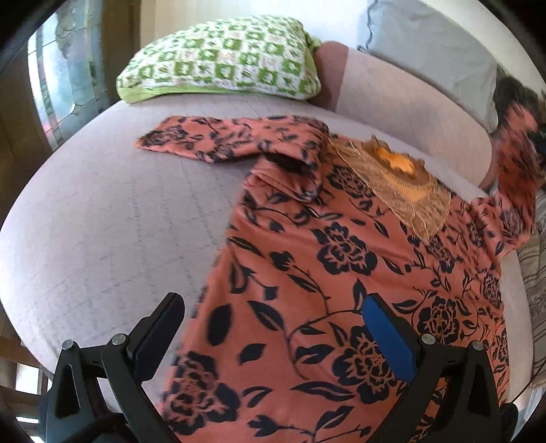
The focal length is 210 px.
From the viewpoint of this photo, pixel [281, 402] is 10.9cm away.
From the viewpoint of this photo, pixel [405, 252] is 21.1cm away.
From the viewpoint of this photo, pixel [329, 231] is 21.0cm away.
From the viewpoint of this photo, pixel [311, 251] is 19.2cm away.
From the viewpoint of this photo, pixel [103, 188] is 21.0cm away.
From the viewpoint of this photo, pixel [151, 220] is 19.1cm away.
